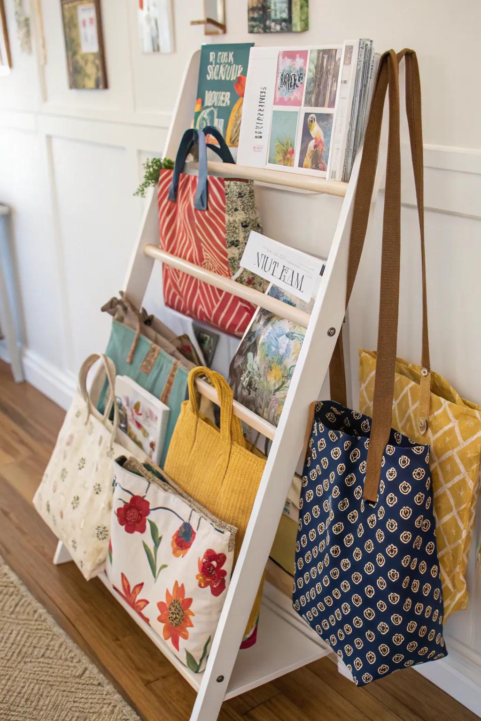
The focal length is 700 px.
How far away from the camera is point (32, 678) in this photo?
151cm

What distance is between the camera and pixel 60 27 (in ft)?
7.07

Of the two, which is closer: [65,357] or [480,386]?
[480,386]

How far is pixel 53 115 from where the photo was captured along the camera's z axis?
2324mm

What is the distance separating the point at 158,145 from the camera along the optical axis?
187 centimetres

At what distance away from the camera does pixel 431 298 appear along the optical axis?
4.26 feet

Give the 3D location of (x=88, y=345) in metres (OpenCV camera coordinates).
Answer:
(-0.55, -0.06, 2.53)

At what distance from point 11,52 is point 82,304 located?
92 centimetres

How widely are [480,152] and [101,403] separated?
3.56 feet

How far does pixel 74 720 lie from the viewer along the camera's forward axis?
140cm

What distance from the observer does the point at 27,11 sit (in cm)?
230

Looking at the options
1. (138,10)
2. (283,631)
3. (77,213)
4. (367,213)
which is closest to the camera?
(367,213)

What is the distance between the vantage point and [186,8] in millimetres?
1656

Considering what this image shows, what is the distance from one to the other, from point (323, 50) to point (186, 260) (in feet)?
1.76

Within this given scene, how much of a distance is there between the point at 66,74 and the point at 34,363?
48.2 inches

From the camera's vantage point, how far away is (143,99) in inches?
74.5

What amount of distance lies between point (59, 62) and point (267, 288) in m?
1.30

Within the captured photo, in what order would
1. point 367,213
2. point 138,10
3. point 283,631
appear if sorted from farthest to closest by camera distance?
point 138,10
point 283,631
point 367,213

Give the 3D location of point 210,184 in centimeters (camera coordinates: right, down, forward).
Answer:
(-6, -36, 142)

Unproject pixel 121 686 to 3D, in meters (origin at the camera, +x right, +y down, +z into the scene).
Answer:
(-0.25, 0.69, 1.48)

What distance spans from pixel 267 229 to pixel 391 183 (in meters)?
0.48

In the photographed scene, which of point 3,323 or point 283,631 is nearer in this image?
point 283,631
